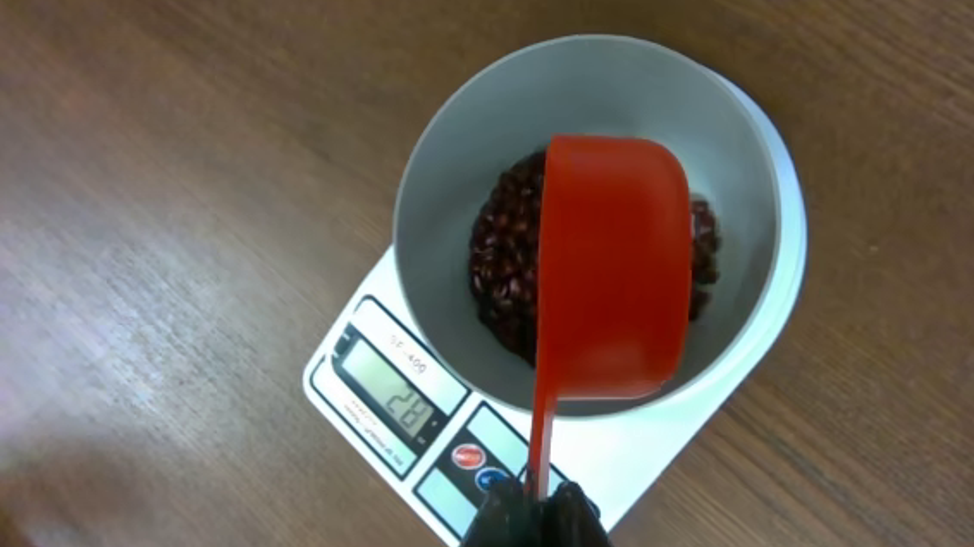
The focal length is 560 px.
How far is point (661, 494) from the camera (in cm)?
23.9
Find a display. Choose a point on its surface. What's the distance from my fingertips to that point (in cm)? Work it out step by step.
Where the fingertips would meet: at (544, 509), depth ≈ 9.5 cm
Display: at (365, 365), depth ≈ 25.8 cm
Forward = object depth - fingertip depth = 25.8 - 9.5 = 16.3 cm
Right of the fingertips ≈ -8.3 cm
Down from the fingertips ≈ -0.6 cm
Distance = √(forward² + right² + down²) = √(16.3² + (-8.3)² + (-0.6)²) = 18.3 cm
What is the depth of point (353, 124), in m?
0.293
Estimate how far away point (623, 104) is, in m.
0.198
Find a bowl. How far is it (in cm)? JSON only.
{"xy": [613, 86], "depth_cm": 19.2}
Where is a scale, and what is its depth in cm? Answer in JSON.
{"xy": [441, 441], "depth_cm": 24.6}
